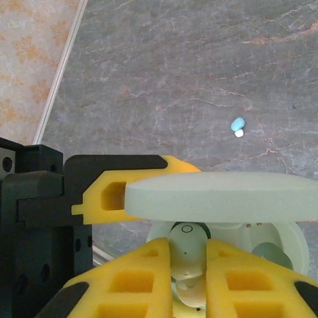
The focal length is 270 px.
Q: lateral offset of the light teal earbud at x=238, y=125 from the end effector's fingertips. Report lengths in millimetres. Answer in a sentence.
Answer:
The left/right displacement of the light teal earbud at x=238, y=125 relative to the tool tip is 67 millimetres to the right.
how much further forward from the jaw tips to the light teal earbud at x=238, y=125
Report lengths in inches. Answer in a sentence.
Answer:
Measured along the approach axis, the fingertips are short of the light teal earbud at x=238, y=125 by 11.1 inches.
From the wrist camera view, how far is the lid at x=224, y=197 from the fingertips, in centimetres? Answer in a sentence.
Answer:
Right now, the lid at x=224, y=197 is 3.7 centimetres from the gripper tips.
